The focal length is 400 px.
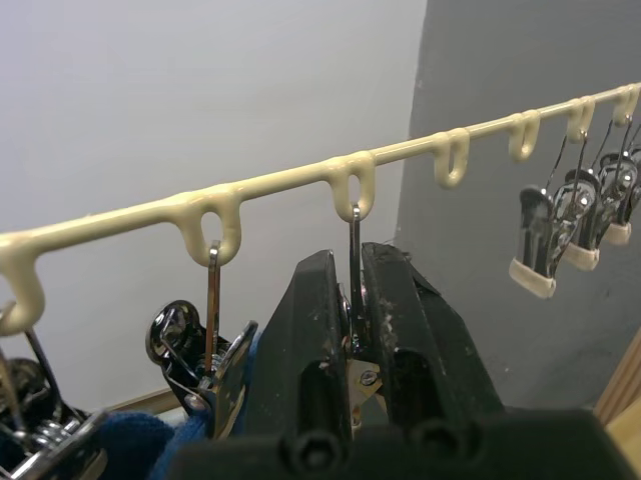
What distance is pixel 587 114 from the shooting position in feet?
0.668

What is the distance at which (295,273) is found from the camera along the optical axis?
9.4 centimetres

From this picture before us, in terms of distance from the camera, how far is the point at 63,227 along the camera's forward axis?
0.090m

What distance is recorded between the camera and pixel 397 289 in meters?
0.078

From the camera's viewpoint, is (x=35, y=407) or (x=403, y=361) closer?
(x=403, y=361)

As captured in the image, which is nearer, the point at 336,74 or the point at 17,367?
the point at 17,367

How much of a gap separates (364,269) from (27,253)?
0.075 metres

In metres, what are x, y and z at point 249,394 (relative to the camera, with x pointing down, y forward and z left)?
(0.025, 0.064, 0.012)

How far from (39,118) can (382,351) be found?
68.9 cm

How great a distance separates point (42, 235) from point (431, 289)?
0.285ft

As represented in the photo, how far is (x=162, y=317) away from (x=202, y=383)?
0.036 m

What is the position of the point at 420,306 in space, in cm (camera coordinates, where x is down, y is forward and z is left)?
(1.2, 7.5, -1.9)

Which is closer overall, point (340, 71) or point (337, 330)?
point (337, 330)

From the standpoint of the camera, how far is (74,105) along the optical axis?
1.920 ft

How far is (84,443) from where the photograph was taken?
0.333 ft

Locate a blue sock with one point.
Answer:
(131, 440)

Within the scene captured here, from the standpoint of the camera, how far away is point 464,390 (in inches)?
2.41

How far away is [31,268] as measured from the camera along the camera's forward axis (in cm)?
8.9
